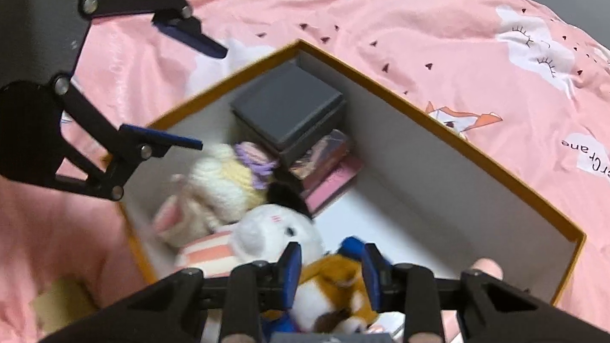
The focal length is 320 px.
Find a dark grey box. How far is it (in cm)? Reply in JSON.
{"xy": [289, 104], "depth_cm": 25.7}
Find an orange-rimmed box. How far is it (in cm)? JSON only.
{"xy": [423, 121], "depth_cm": 22.3}
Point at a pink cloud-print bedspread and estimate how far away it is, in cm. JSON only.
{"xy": [465, 38], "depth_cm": 49.1}
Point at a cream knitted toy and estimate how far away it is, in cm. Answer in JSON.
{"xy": [219, 178], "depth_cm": 23.4}
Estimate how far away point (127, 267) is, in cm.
24.7
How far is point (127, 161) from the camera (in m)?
0.140
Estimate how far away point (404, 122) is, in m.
0.239
